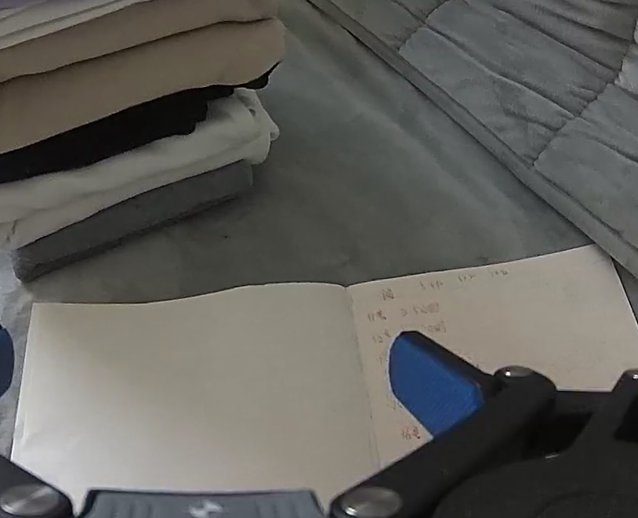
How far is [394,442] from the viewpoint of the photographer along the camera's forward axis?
0.241 m

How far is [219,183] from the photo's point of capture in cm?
31.7

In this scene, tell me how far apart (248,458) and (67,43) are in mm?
195

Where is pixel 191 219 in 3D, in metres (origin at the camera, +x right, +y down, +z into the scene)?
(-0.071, -0.022, 0.322)

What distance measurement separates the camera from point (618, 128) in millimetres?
323

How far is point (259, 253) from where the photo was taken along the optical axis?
307 millimetres

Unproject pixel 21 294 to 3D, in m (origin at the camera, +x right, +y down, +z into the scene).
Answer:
(-0.155, 0.022, 0.279)

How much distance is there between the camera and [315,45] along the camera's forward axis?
44.0 centimetres

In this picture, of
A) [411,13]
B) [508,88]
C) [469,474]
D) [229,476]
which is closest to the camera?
[469,474]

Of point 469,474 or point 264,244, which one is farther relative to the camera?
point 264,244

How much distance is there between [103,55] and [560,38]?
0.958 feet

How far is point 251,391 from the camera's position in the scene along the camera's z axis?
0.824ft

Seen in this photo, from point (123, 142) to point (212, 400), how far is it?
0.413ft

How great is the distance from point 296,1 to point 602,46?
10.70 inches

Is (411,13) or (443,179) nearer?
(443,179)

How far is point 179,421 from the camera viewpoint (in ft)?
0.785

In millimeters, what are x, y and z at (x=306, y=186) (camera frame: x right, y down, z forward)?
(-7, -43, 345)

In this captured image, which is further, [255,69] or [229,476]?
[255,69]

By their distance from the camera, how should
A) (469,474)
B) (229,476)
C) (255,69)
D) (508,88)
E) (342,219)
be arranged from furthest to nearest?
1. (508,88)
2. (342,219)
3. (255,69)
4. (229,476)
5. (469,474)

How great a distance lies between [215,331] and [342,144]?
16.1 centimetres

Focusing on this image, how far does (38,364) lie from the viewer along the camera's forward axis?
0.820 ft

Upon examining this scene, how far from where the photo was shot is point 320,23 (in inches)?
18.12

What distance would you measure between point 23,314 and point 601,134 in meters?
0.349
